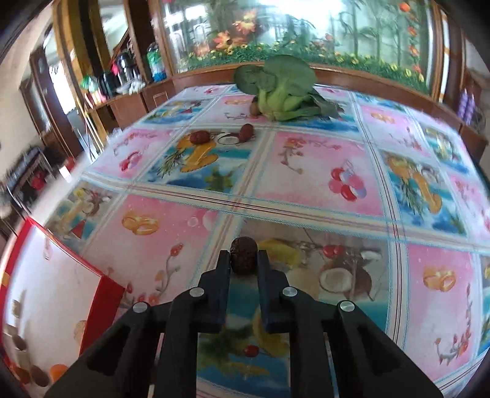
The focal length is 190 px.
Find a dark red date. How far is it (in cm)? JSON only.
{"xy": [244, 260], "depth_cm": 11.7}
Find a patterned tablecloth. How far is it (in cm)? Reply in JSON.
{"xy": [306, 171], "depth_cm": 18.2}
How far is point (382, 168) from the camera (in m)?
0.173
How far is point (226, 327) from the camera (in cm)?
10.2
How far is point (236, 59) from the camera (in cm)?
88.0
